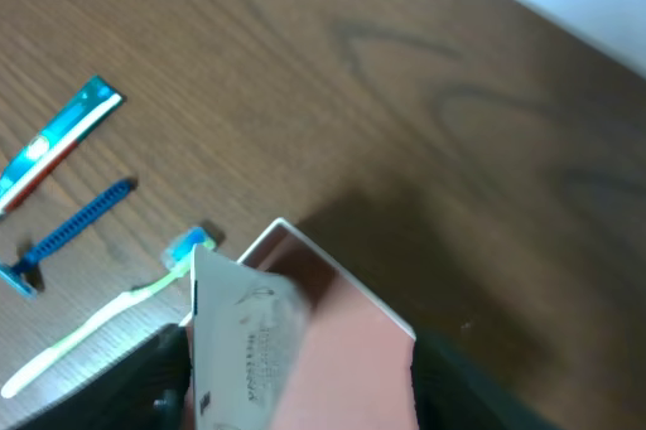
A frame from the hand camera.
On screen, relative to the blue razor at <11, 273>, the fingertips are lower.
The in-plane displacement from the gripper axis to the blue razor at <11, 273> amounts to 20.8 centimeters to the left and 9.3 centimeters down.
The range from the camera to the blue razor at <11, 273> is 29.6 centimeters.
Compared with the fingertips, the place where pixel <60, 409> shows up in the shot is lower.
